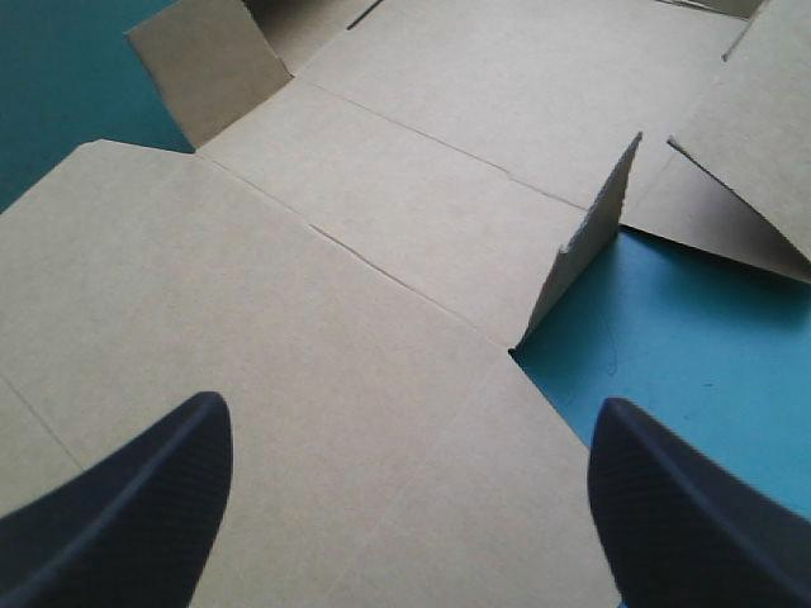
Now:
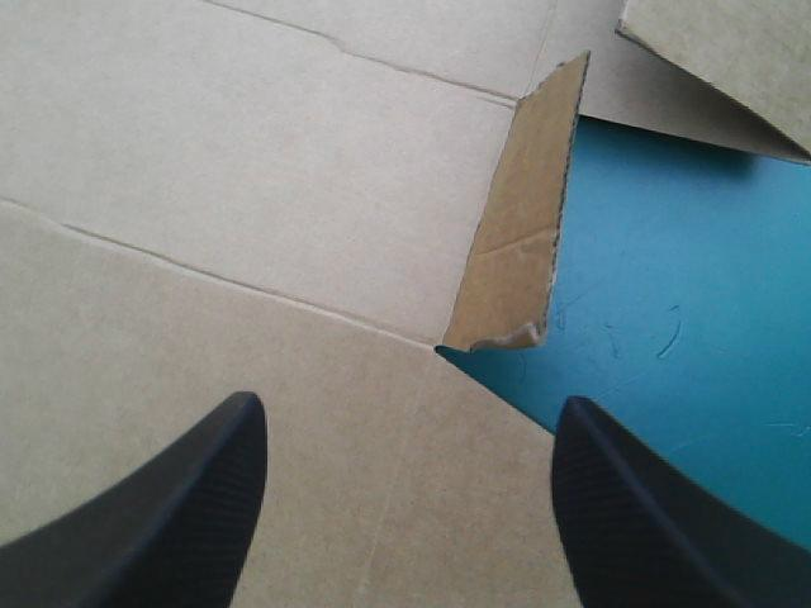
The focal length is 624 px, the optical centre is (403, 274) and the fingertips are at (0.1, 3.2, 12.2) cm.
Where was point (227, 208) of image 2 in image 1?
[406, 239]
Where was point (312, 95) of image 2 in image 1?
[482, 195]
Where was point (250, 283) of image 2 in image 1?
[402, 280]
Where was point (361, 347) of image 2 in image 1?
[458, 336]
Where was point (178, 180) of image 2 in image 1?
[384, 219]
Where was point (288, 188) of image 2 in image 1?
[448, 237]
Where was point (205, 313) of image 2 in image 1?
[367, 291]
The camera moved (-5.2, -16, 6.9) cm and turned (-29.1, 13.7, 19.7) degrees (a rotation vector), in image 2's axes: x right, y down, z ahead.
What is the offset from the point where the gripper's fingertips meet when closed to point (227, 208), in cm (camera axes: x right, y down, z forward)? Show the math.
Match in image 1: (406, 239)
Lens distortion: small
Corrected for the turn = (406, 239) rotated by (29.1, -13.7, -19.7) degrees = (162, -91)
Parallax in y = -91 - 208 = -299 px
Pixels from centre = -91 - 274 = -365 px
Depth = (focal length * move down - pixels from centre * move ahead) / parallax = (624 * (-16) - (-365) * 6.9) / (-299) = (-9984 - (-2518.5)) / (-299) = -7465.5 / (-299) = 25.0 cm
Right of the camera = (x - centre x) * depth / focal length = (227 - 403) * 25.0 / 624 = -7.1 cm
Down from the camera = (y - centre y) * depth / focal length = (208 - 274) * 25.0 / 624 = -2.6 cm
Offset = (right, down, depth) - fingertips = (-7.1, -2.6, 25.0) - (0.1, 3.2, 12.2) = (-7.2, -5.8, 12.8) cm
Would the fingertips close on that exact spot? no
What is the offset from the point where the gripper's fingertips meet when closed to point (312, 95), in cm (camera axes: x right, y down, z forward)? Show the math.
Match in image 1: (482, 195)
Lens distortion: small
Corrected for the turn = (482, 195) rotated by (29.1, -13.7, -19.7) degrees = (229, -181)
Parallax in y = -181 - 95 = -276 px
Pixels from centre = -181 - 274 = -455 px
Depth = (focal length * move down - pixels from centre * move ahead) / parallax = (624 * (-16) - (-455) * 6.9) / (-276) = (-9984 - (-3139.5)) / (-276) = -6844.5 / (-276) = 24.8 cm
Right of the camera = (x - centre x) * depth / focal length = (312 - 403) * 24.8 / 624 = -3.6 cm
Down from the camera = (y - centre y) * depth / focal length = (95 - 274) * 24.8 / 624 = -7.1 cm
Offset = (right, down, depth) - fingertips = (-3.6, -7.1, 24.8) - (0.1, 3.2, 12.2) = (-3.7, -10.3, 12.6) cm
Would the fingertips close on that exact spot? no
